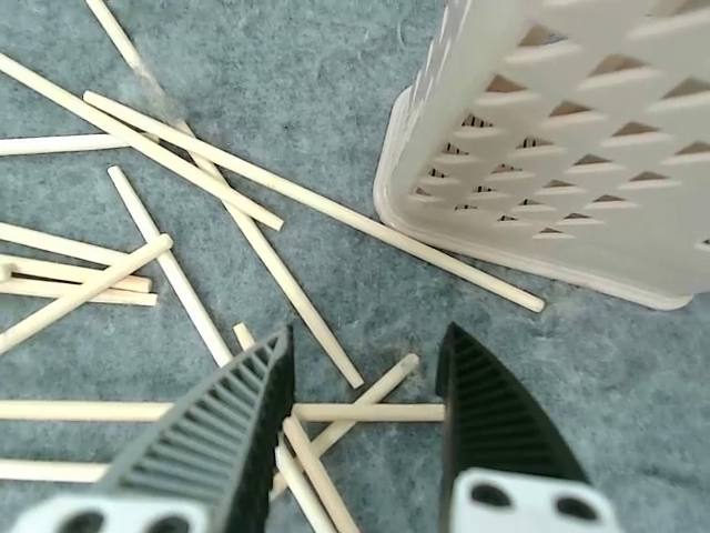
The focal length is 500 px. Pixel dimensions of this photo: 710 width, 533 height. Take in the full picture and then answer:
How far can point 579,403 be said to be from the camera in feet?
0.662

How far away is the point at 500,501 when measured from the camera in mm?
76

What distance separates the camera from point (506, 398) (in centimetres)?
10.3

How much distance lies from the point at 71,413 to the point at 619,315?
0.218 metres

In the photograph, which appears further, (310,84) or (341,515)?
(310,84)

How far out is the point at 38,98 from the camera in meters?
0.214

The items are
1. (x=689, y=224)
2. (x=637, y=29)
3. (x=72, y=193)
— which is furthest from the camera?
(x=72, y=193)

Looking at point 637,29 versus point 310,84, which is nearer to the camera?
point 637,29

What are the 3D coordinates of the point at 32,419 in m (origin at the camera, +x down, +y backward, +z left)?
(0.053, -0.178, 0.114)

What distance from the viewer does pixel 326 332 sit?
0.192 m

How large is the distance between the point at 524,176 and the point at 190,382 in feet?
0.454

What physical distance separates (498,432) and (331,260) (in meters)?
0.125

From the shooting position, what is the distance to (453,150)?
6.01 inches

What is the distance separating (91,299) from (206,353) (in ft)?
0.153

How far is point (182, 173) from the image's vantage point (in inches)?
7.95

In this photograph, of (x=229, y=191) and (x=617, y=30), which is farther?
(x=229, y=191)

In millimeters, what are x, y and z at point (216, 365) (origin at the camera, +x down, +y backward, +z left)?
(37, -191, 52)

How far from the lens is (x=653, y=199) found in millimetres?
145

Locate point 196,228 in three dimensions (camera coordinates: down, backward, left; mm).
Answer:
(-17, -206, 64)

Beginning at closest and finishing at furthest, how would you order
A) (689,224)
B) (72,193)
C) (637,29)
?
1. (637,29)
2. (689,224)
3. (72,193)

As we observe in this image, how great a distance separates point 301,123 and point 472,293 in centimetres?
10.6

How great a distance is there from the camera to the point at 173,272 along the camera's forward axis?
19.4 cm

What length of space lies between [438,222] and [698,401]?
5.17 inches
